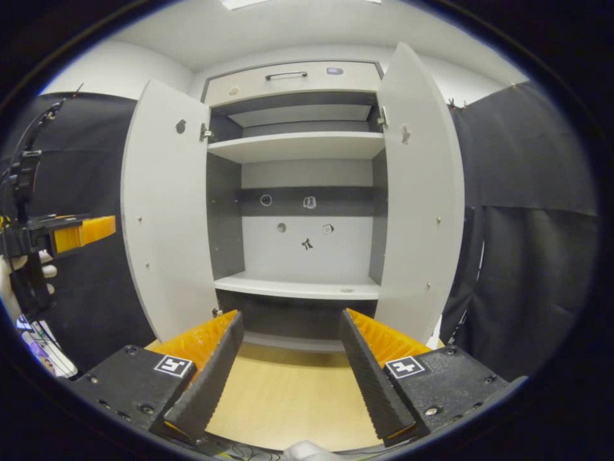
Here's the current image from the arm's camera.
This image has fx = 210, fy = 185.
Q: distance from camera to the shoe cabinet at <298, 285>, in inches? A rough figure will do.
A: 25
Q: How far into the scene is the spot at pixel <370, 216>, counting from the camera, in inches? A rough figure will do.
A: 32
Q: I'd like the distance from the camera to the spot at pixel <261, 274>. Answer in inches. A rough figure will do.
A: 36
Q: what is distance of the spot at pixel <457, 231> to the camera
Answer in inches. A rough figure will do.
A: 7
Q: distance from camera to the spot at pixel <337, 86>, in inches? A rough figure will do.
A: 16
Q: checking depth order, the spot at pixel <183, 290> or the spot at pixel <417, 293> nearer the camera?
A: spot at pixel <417, 293>
